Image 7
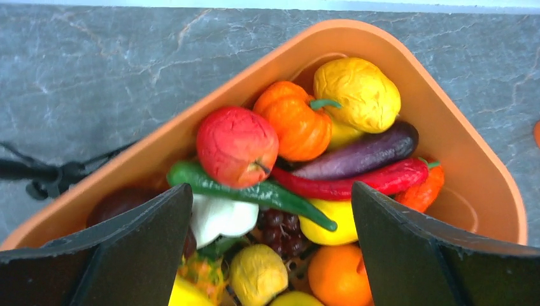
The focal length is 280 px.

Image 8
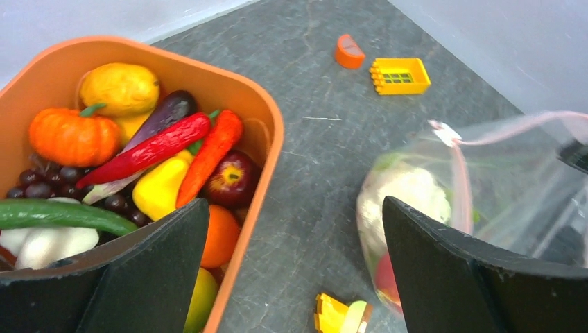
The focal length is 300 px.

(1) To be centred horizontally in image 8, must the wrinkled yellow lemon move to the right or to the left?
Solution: Right
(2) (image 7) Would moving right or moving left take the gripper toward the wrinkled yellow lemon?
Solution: Right
